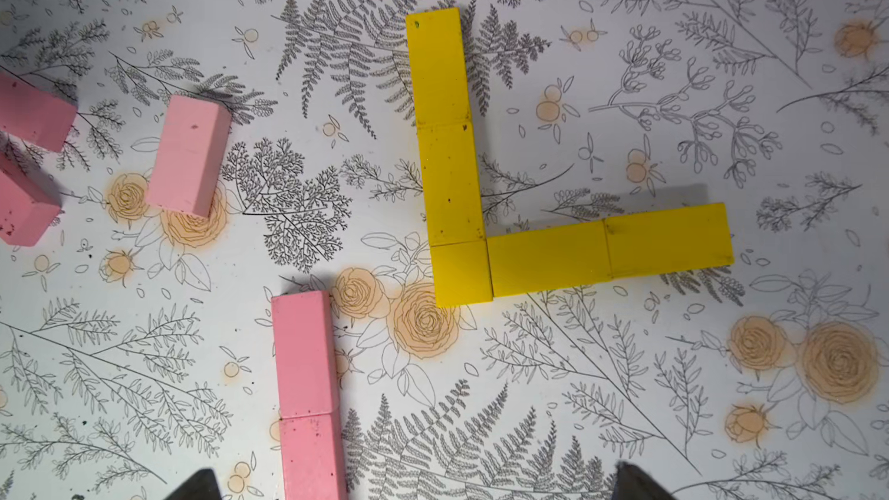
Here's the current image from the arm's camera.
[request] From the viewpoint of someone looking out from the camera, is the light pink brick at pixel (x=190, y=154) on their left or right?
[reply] left
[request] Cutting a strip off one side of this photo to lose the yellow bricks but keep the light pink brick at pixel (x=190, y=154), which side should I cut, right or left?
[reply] right
